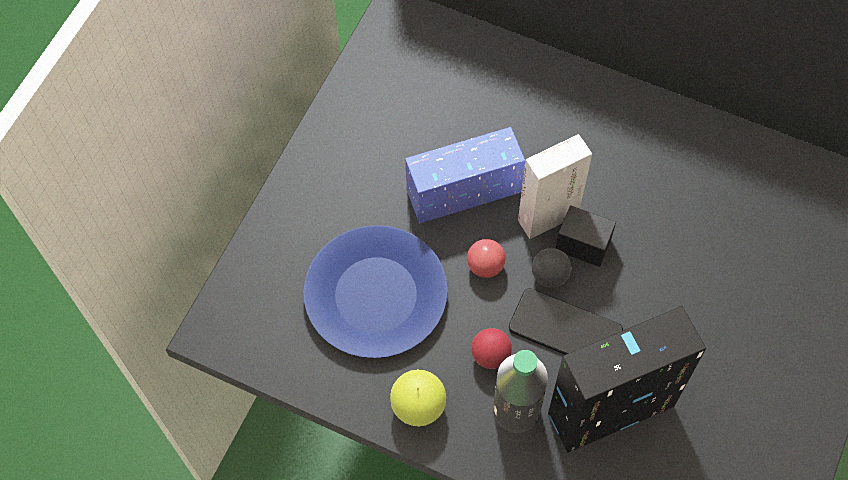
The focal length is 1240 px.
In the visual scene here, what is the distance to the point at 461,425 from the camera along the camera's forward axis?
5.653 ft

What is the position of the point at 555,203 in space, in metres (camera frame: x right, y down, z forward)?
(0.188, -0.052, 1.777)

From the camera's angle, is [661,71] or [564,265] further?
[661,71]

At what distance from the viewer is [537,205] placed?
1750 mm

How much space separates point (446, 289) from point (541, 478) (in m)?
0.300

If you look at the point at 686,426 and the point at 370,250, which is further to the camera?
the point at 370,250

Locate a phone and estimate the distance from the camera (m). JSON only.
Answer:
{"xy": [558, 323], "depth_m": 1.778}

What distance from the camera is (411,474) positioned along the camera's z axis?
2.631 m

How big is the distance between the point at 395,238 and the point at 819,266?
623 millimetres

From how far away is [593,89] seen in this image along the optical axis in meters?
1.957

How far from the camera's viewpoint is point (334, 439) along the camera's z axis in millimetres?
2665

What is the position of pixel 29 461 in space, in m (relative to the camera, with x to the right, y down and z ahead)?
(-0.842, 0.473, 2.652)

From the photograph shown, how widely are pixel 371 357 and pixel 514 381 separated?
10.01 inches

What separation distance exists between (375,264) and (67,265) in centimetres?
44.3

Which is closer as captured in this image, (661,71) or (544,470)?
(544,470)

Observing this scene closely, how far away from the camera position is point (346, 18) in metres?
3.138

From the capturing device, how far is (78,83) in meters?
1.468

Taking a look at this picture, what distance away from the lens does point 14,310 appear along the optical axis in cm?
280.3
